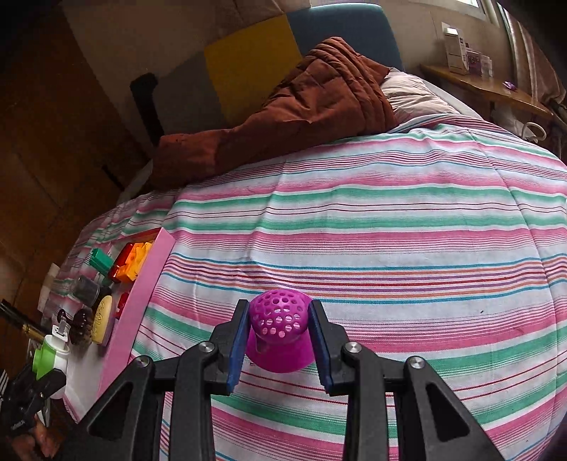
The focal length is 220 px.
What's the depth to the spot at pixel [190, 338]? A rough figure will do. It's about 185 millimetres away.
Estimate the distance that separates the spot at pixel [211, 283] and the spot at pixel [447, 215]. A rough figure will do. Best guess: 261 millimetres.
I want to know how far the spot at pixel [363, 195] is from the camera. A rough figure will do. 228 millimetres.
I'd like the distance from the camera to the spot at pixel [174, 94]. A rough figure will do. It's about 744 millimetres away.
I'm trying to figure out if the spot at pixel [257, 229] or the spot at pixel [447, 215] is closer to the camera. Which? The spot at pixel [447, 215], by the look of it.
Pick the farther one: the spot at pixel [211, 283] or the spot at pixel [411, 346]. The spot at pixel [211, 283] is further.
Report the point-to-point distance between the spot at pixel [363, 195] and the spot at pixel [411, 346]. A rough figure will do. roughly 166 millimetres
